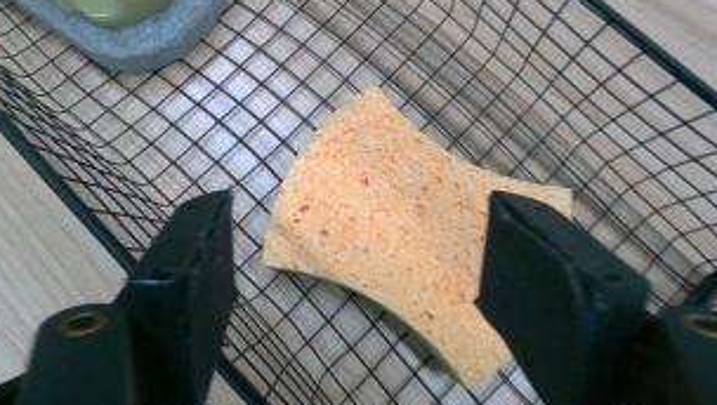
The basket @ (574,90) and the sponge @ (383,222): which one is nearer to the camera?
the sponge
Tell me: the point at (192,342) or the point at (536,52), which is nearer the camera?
the point at (192,342)
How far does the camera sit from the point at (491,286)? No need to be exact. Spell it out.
ten centimetres
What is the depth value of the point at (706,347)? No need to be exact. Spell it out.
seven centimetres
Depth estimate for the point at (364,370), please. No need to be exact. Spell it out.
twenty centimetres
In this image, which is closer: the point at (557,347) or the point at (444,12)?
the point at (557,347)
